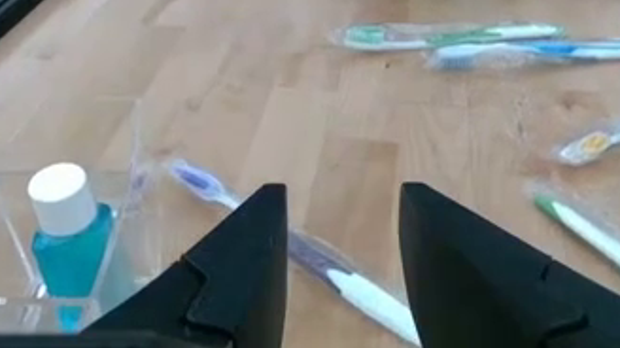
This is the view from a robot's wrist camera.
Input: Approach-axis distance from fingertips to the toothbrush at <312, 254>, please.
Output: roughly 0.18 m
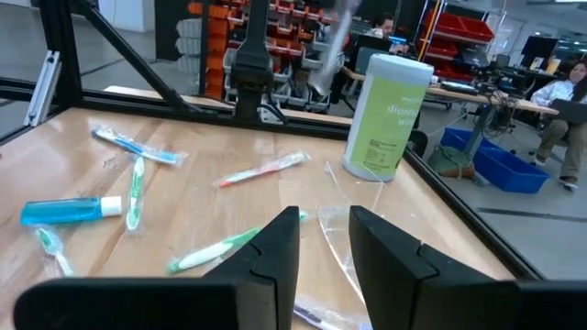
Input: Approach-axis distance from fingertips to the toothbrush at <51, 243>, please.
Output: roughly 0.15 m
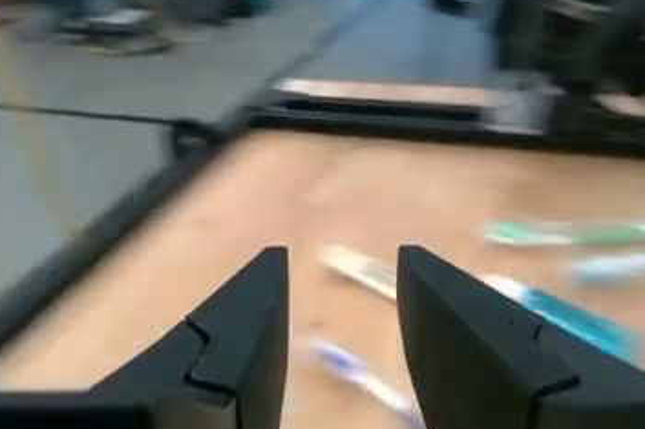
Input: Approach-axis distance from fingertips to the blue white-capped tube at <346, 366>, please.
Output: roughly 0.21 m
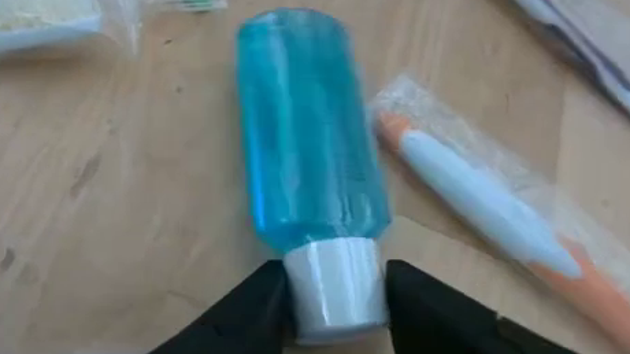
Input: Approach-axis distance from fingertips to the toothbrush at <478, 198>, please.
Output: roughly 0.03 m
